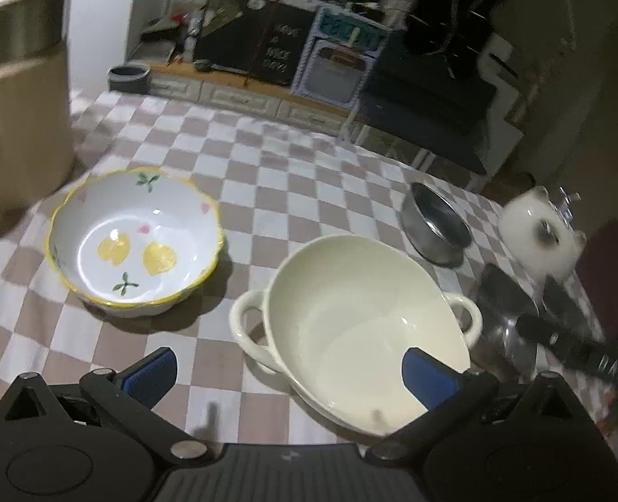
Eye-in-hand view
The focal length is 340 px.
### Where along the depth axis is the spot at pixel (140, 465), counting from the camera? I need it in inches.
1.9 inches

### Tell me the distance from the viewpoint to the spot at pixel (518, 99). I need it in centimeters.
183.7 centimeters

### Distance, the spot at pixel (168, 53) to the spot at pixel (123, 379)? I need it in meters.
2.230 meters

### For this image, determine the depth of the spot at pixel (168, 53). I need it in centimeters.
173.5 centimeters

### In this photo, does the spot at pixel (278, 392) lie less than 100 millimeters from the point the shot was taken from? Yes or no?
No

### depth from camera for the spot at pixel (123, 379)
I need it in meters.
0.089 meters

